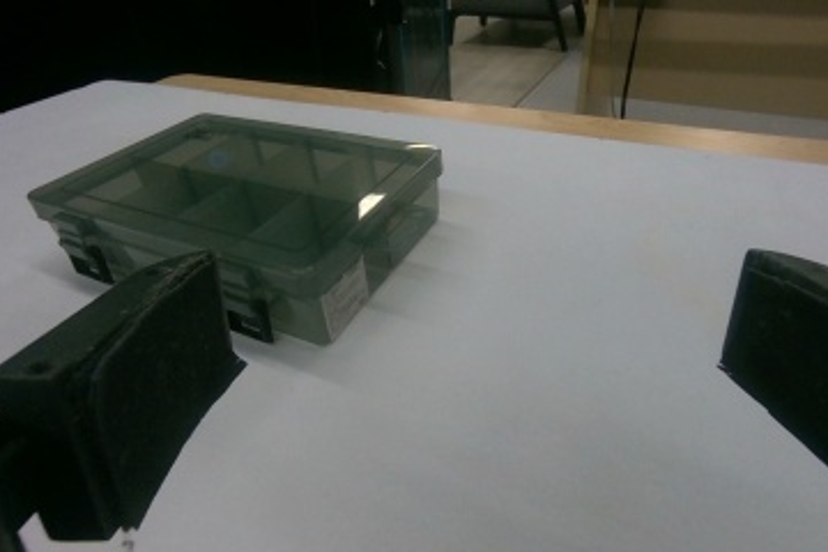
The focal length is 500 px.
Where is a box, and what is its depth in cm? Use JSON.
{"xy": [247, 212], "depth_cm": 29.5}
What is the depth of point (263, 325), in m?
0.23
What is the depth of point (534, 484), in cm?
17.6
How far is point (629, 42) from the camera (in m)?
1.39
